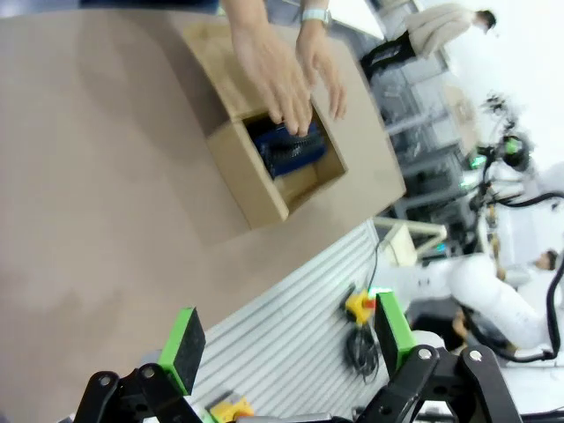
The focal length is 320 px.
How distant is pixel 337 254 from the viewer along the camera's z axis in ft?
3.096

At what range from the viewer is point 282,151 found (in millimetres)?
529

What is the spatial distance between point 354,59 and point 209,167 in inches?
30.57

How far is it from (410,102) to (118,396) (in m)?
4.263

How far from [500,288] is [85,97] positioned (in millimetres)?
1017

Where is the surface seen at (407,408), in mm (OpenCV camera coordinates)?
(38, 58, 79)

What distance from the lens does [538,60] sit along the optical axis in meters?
2.318

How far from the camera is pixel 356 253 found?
1.009 m

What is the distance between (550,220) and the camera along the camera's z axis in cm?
216.3

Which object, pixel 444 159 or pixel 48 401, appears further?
pixel 444 159

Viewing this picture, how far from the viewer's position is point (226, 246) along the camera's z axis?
20.72 inches

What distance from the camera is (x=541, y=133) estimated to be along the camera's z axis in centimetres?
253.5

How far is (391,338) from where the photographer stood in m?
0.117

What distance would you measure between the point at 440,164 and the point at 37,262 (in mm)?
2700

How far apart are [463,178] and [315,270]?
192.6 centimetres

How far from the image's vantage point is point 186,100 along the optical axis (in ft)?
1.713

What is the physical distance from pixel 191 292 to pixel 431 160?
2.486 meters

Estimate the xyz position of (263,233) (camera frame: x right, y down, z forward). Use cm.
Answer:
(-3.5, 3.1, 59.0)

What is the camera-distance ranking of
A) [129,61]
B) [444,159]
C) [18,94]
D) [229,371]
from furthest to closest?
[444,159]
[229,371]
[129,61]
[18,94]

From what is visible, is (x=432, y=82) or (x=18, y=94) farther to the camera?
(x=432, y=82)

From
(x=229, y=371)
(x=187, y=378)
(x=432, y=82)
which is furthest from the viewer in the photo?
(x=432, y=82)

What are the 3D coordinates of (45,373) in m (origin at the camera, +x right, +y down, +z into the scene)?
(-0.301, 0.199, 0.288)

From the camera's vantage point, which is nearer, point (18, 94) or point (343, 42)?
point (18, 94)
